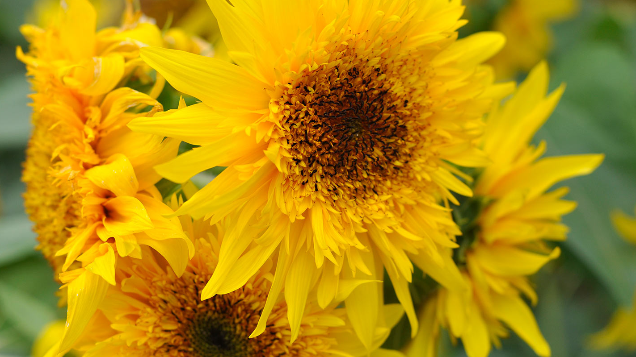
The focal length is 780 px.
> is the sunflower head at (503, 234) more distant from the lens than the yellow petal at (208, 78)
Yes.
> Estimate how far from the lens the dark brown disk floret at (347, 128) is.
0.302 m.
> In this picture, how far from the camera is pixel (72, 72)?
0.288 m.
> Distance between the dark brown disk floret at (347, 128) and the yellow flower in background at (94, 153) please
0.095 m.
